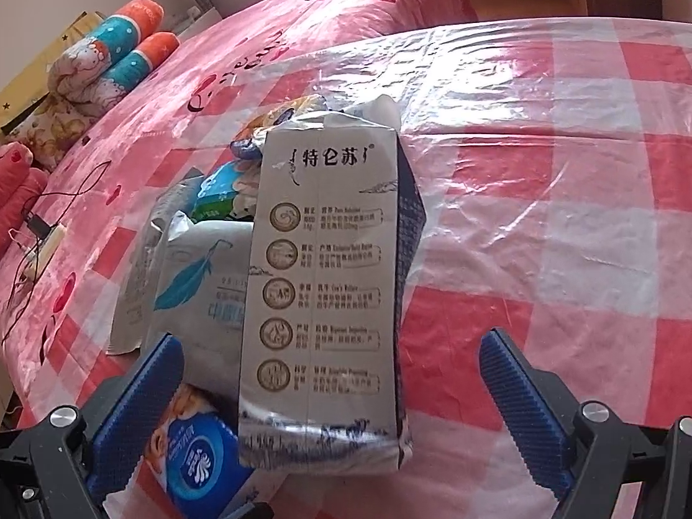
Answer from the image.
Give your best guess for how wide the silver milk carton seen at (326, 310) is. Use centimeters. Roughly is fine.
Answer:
5 centimeters
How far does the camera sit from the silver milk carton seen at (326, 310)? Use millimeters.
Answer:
127 millimeters
